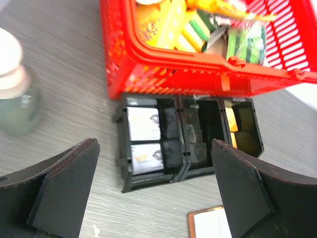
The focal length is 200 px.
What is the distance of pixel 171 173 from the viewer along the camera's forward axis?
40.5cm

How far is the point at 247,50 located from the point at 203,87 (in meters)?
0.100

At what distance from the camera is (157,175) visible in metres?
0.384

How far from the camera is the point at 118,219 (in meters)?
0.369

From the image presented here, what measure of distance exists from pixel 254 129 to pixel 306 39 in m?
0.232

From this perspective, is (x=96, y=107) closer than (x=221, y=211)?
Yes

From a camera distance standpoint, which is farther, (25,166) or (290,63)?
(290,63)

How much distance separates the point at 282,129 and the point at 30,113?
748 mm

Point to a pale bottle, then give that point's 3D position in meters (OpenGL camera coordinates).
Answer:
(15, 98), at (-0.160, 0.024, -0.215)

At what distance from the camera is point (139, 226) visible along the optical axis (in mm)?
382

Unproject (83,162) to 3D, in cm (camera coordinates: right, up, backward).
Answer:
(-4.6, -2.6, -12.0)

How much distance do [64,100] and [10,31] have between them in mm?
160

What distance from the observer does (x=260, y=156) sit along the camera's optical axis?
1.957 feet

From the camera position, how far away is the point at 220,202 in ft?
1.598

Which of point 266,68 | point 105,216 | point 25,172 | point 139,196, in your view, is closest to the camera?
point 25,172

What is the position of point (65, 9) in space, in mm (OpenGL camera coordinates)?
(-204, 242, -421)

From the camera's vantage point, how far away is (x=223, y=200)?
124 mm

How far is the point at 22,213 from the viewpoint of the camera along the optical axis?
0.213ft
